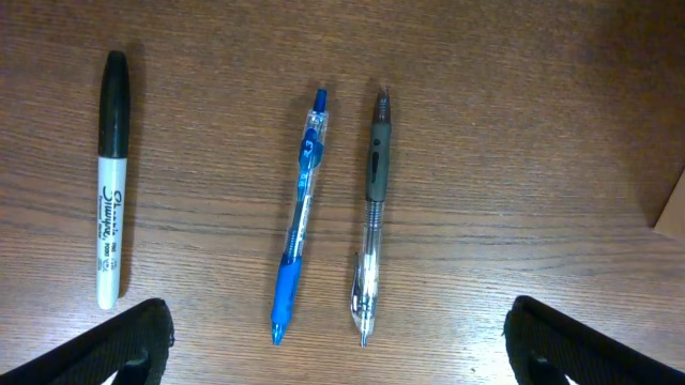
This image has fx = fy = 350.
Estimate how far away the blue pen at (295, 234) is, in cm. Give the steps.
Physical span ~ 14.4 cm
Edge pixels: (275, 345), (322, 89)
Span in the image = sqrt((322 - 275)**2 + (345 - 89)**2) = 260 px
Distance from the camera = focal length * physical span / span in the image = 350 * 14.4 / 260 = 19.4 cm
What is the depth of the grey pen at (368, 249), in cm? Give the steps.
Physical span ~ 14.4 cm
Edge pixels: (360, 343), (383, 87)
Span in the image = sqrt((383 - 360)**2 + (343 - 87)**2) = 257 px
Distance from the camera = focal length * physical span / span in the image = 350 * 14.4 / 257 = 19.6 cm
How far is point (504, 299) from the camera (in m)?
0.206
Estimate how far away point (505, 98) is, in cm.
18.2
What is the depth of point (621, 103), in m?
0.184
